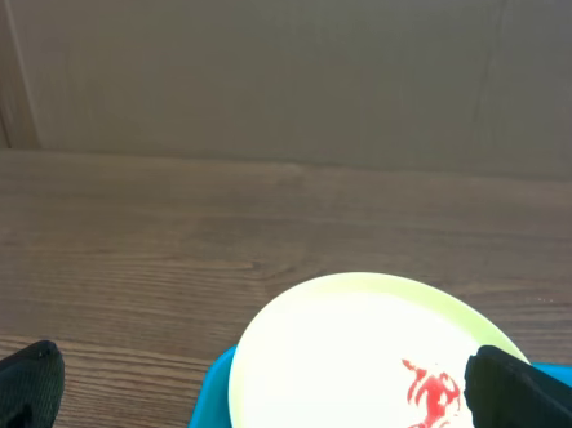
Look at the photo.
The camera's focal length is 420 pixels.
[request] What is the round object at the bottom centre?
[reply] A white plate
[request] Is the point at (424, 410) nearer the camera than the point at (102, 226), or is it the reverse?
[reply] The point at (424, 410)
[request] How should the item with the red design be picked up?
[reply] Grip it gently by its rim and lift it steadily.
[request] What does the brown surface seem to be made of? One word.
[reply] Wood
